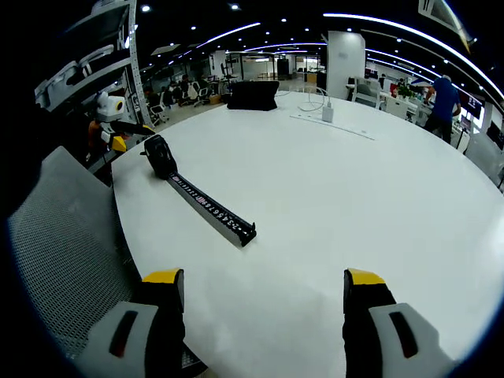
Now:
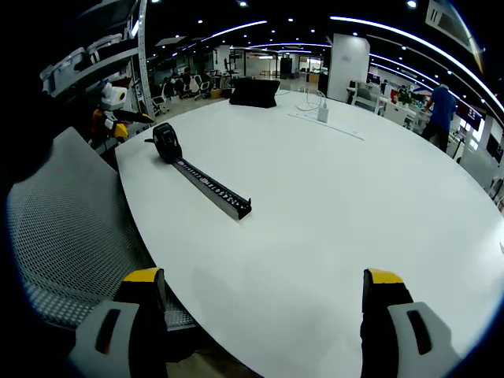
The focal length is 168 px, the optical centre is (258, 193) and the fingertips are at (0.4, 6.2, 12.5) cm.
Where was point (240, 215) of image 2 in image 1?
[242, 243]
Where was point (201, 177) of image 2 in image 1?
[198, 195]
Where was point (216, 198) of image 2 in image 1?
[215, 222]
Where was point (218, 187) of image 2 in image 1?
[217, 207]
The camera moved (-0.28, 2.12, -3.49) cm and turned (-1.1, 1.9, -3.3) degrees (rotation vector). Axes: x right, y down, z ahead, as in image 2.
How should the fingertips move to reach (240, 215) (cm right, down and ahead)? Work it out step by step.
Same point in image 1: (242, 243)
Lens distortion: small
Without the rotation = (242, 243) rotated by (1.1, -1.9, 3.3) degrees = (234, 239)
Shift in y = 239 - 215 = 24 px
Pixels from centre = 239 - 193 = 46 px
Depth = (focal length * move down - pixels from centre * move ahead) / shift = (168 * 2.12 - 46 * (-3.49)) / 24 = (356.16 - (-160.54)) / 24 = 516.7 / 24 = 21.5 cm
Right of the camera = (x - centre x) * depth / focal length = (240 - 258) * 21.5 / 168 = -2.3 cm
Down from the camera = (y - centre y) * depth / focal length = (215 - 193) * 21.5 / 168 = 2.8 cm
Offset = (right, down, depth) - fingertips = (-2.3, 2.8, 21.5) - (0.4, 6.2, 12.5) = (-2.7, -3.4, 9.0) cm
Would closing now pinch that exact spot? no
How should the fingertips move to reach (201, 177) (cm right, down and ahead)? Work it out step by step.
Same point in image 1: (198, 195)
Lens distortion: too large to triangulate
Depth: about 28.2 cm
Right of the camera: about -9.9 cm
Down from the camera: about -2.8 cm
Offset = (right, down, depth) - fingertips = (-9.9, -2.8, 28.2) - (0.4, 6.2, 12.5) = (-10.3, -9.0, 15.7) cm
Would closing now pinch that exact spot? no
